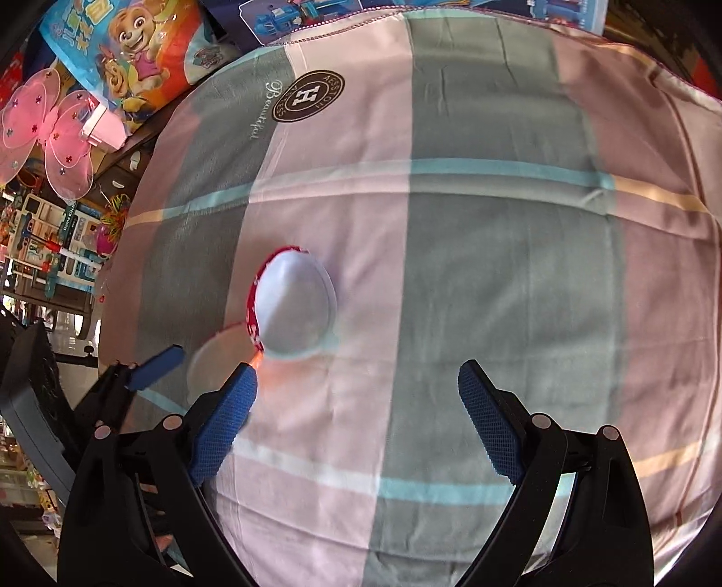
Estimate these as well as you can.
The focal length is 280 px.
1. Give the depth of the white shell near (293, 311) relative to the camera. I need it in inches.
6.6 in
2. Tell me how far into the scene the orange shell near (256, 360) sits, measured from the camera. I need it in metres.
0.172 m
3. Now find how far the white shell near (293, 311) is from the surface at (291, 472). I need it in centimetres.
11.3 cm
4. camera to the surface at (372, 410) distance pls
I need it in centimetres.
15.2 cm
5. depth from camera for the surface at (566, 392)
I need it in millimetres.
120 mm
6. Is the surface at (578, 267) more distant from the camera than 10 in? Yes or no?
No
